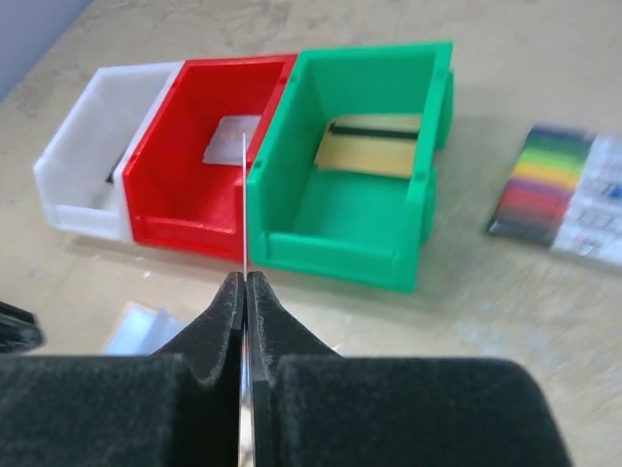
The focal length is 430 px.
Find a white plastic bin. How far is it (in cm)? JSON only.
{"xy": [91, 147], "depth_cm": 46.8}
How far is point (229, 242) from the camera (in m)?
0.335
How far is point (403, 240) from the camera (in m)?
0.266
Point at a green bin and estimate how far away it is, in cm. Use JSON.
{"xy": [339, 223], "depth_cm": 35.2}
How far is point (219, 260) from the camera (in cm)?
37.9
